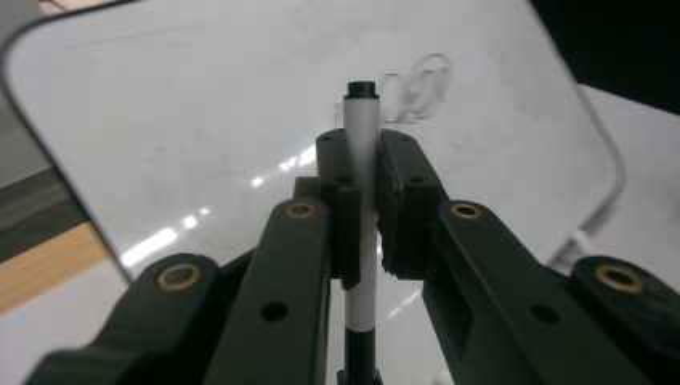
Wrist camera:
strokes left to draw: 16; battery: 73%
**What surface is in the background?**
A glossy whiteboard with rounded corners and a dark edge fills most of the background.

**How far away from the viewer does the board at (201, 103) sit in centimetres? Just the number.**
19.8

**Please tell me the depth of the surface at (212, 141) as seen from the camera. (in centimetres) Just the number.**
19.7

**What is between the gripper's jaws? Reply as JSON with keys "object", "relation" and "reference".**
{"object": "marker", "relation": "between", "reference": "gripper jaws"}

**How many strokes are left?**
16 strokes

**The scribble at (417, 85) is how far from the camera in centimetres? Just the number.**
25.6

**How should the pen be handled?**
Grip it firmly around the barrel without squeezing too hard, and keep its tip clear of anything that shouldn't be marked.

